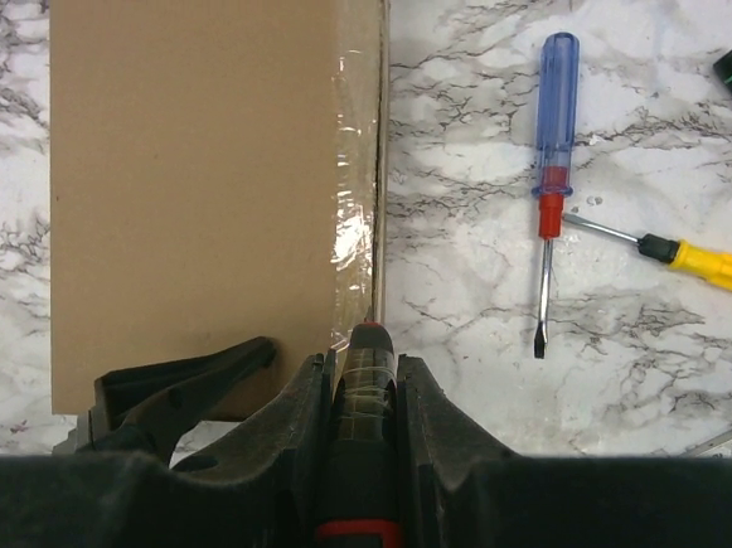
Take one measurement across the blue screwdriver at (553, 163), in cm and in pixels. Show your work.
True size: about 18.9 cm
Edges: (545, 347), (560, 32)
Size in the image = sqrt((560 - 545)^2 + (347 - 32)^2) = 315 px
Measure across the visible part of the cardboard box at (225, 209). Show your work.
True size: about 16.0 cm
Edges: (52, 209), (337, 209)
Size in the image = 337 - 52 = 285 px
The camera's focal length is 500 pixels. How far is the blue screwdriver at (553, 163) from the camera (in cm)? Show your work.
Distance = focal length * true size / size in the image = 500 * 18.9 / 315 = 30.0 cm
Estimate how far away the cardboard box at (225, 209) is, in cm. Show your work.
Distance = focal length * true size / size in the image = 500 * 16.0 / 285 = 28.1 cm
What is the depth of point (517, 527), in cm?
3.3
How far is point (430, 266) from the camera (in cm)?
31.5
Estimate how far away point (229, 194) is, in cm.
26.2
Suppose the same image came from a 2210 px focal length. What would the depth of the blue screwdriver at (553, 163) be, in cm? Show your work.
Distance = focal length * true size / size in the image = 2210 * 18.9 / 315 = 132.6 cm
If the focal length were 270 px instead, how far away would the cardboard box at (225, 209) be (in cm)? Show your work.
Distance = focal length * true size / size in the image = 270 * 16.0 / 285 = 15.2 cm
